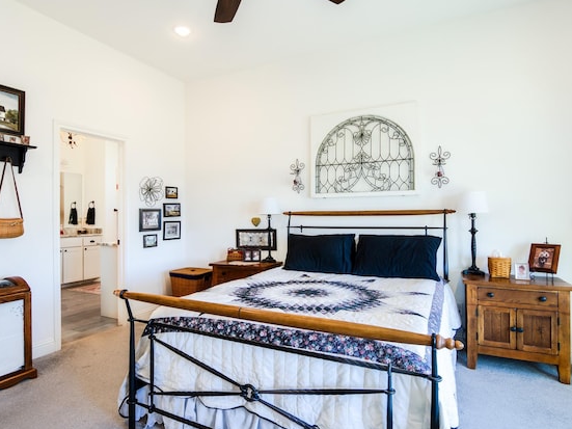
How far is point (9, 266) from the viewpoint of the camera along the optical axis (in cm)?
279

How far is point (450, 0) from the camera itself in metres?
3.03

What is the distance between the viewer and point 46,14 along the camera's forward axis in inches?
120

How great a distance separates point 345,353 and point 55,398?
207 centimetres

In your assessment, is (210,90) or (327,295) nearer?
(327,295)

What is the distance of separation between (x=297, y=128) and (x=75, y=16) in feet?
7.81

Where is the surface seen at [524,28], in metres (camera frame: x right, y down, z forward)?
(2.06, -1.61, 3.11)

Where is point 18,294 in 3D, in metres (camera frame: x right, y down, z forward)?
(-1.99, 0.59, 2.52)

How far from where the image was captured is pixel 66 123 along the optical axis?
10.6ft

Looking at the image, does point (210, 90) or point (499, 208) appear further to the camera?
point (210, 90)

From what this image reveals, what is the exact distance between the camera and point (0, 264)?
8.95ft

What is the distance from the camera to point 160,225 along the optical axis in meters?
4.31

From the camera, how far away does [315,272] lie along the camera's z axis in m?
3.25

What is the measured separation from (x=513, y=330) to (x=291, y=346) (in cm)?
204

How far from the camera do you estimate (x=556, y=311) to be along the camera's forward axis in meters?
2.61

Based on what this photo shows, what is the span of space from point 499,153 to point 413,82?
1.04 m

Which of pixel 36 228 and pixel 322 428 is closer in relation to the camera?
pixel 322 428

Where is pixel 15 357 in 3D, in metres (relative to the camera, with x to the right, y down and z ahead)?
(-1.99, 1.05, 2.49)

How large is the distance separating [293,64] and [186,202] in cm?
223

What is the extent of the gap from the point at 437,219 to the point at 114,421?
3043mm

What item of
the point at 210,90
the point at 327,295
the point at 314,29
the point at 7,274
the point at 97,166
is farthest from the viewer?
the point at 97,166

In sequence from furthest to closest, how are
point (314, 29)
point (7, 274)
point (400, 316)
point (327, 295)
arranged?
point (314, 29) → point (7, 274) → point (327, 295) → point (400, 316)

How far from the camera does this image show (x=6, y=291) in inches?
97.1
